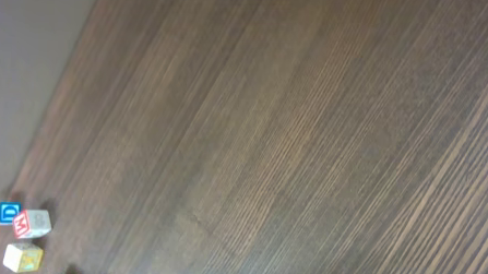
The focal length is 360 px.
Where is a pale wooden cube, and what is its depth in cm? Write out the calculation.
Pixel: (23, 257)
Edges: (23, 243), (23, 272)
Size in pixels = 272 - 243 = 29 px
Physical size ≈ 3.8 cm
Distance from the camera = focal length × physical size / size in pixels = 360 × 3.8 / 29 = 47.2 cm
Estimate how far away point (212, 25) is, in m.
0.41
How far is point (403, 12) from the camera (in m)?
0.33
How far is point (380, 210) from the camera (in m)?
0.32
